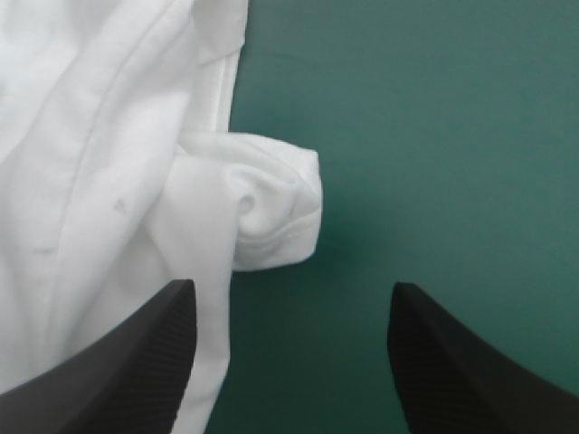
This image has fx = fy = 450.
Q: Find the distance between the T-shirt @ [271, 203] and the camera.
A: 14.4 centimeters or so.
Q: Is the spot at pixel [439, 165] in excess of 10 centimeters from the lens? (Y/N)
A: Y
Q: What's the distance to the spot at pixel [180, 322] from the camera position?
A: It's about 10.6 centimeters away.
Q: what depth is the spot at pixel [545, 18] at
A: Somewhere near 16.4 centimeters.
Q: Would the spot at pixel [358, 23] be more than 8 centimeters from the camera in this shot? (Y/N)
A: Y
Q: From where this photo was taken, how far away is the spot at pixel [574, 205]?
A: It's roughly 17.2 centimeters from the lens.
